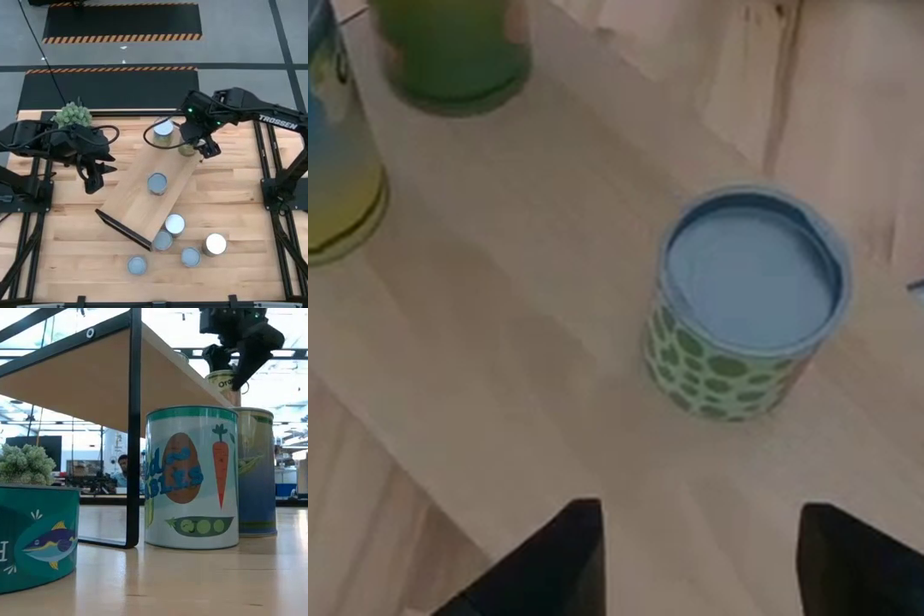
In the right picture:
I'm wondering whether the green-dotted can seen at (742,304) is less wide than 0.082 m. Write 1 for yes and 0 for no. 1
